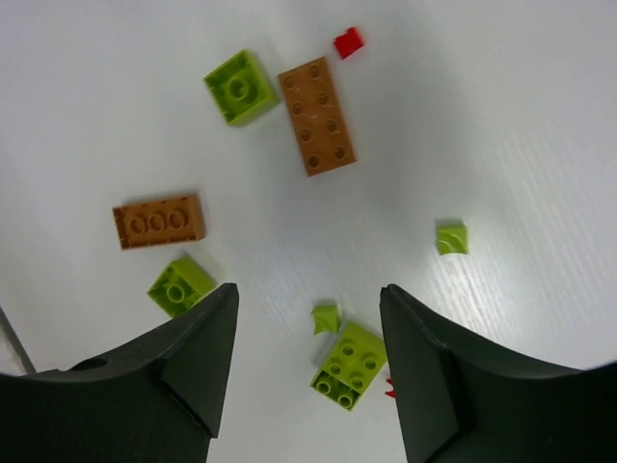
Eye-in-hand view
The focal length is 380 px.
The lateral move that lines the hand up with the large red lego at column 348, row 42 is 2.3 centimetres to the right.
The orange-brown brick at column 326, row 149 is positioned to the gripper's right.
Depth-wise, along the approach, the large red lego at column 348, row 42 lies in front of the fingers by 14.2 centimetres.
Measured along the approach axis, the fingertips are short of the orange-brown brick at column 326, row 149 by 10.6 centimetres.
